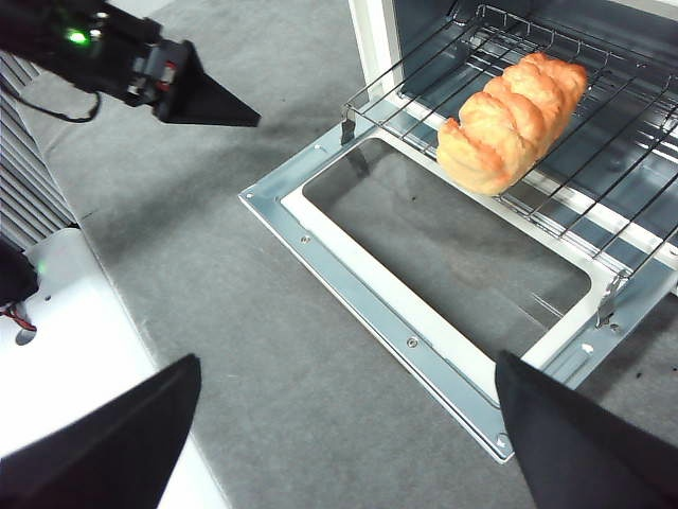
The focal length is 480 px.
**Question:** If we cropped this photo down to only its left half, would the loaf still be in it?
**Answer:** no

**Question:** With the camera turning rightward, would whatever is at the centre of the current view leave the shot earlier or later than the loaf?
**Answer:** earlier

